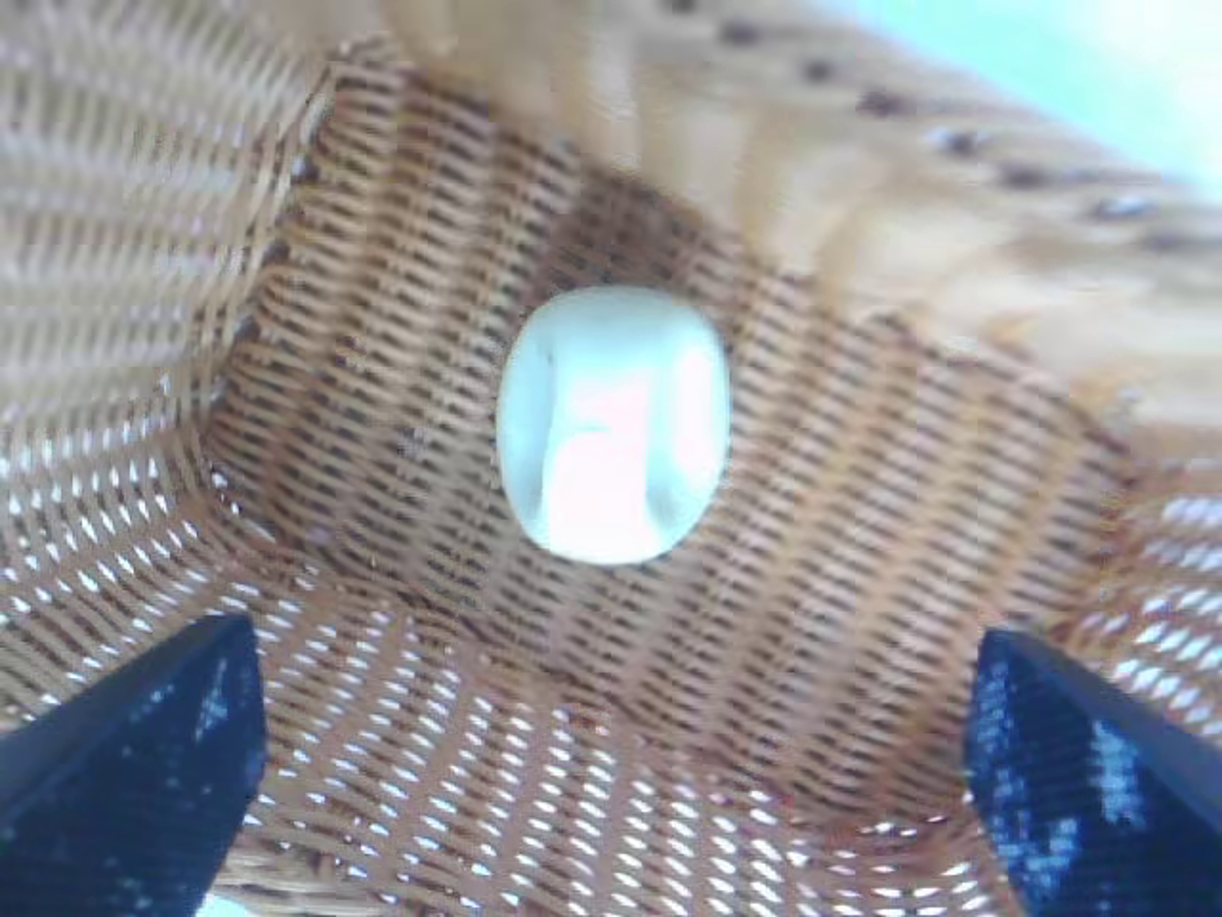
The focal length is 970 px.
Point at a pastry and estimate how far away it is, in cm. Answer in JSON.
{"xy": [611, 453], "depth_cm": 20.6}
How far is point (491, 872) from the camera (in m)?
0.211
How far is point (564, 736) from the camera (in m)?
0.250
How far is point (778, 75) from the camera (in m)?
0.153
